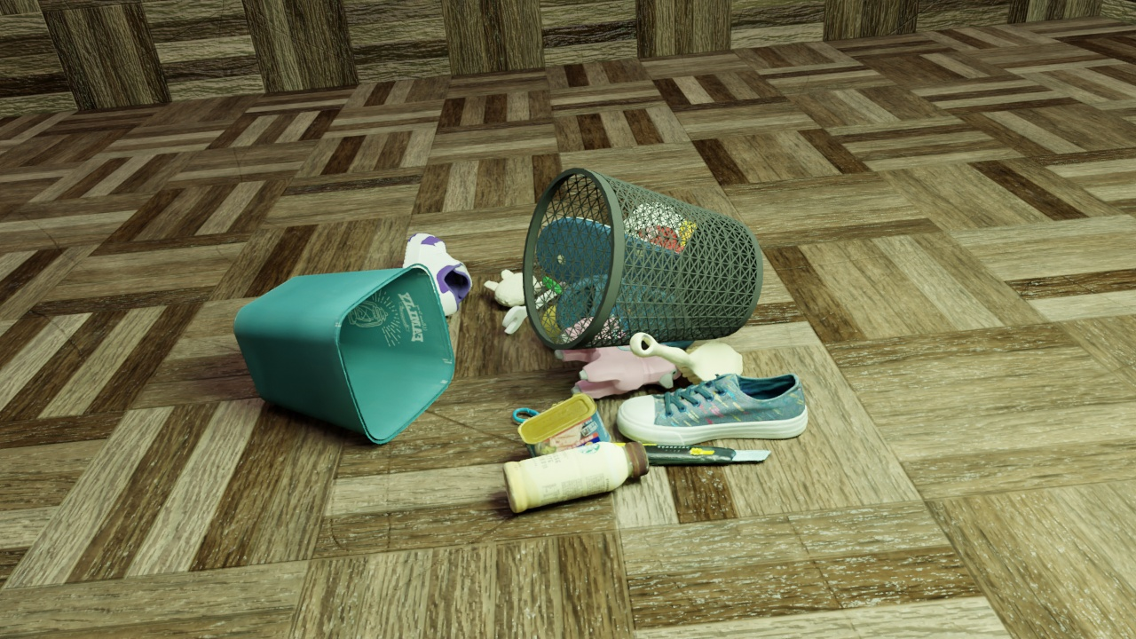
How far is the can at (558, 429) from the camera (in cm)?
97.0
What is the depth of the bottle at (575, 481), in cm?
92.5
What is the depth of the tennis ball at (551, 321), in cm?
121.4
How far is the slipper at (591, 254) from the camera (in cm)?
125.5
